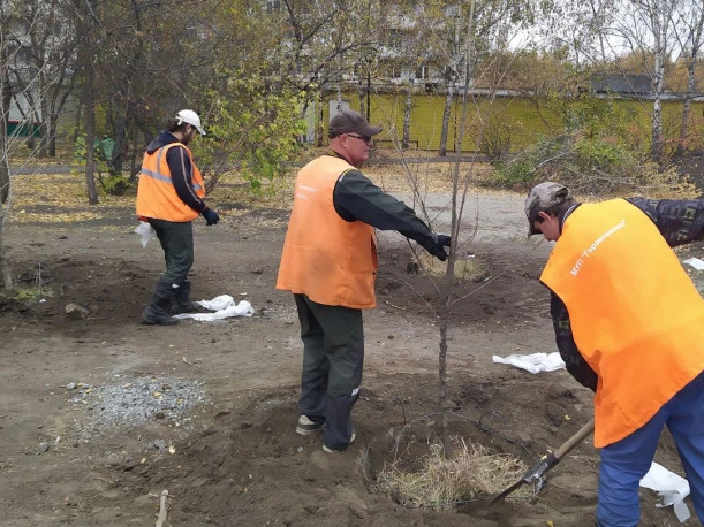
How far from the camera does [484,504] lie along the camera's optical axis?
11.0ft

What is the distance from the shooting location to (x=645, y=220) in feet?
8.48

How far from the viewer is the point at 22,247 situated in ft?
29.0

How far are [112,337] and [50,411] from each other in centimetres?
150

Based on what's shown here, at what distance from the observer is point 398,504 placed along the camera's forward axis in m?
3.33

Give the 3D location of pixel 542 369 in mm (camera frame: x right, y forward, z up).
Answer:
(1333, 5016, -747)

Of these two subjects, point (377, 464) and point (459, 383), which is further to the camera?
point (459, 383)

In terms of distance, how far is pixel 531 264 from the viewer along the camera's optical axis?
8.52 meters

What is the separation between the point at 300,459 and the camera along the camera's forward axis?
362 cm

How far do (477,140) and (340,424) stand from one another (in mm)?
1592

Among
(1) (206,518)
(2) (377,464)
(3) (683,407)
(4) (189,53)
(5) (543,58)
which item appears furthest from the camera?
(5) (543,58)

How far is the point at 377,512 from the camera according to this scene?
10.5 ft

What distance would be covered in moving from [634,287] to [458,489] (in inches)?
57.5

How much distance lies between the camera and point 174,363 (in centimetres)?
509

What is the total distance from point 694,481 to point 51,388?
3640 millimetres

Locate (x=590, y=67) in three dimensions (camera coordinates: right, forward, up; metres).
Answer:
(7.57, 22.53, 6.24)

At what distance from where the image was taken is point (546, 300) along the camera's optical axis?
7.04 m

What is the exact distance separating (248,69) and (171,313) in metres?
8.75

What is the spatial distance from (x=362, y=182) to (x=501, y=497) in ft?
5.25

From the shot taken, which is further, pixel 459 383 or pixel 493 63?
pixel 459 383

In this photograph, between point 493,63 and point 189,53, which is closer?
point 493,63

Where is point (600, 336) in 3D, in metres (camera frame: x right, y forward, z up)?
(0.89, 2.53, -0.26)

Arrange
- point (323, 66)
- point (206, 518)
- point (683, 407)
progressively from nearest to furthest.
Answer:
point (683, 407), point (206, 518), point (323, 66)
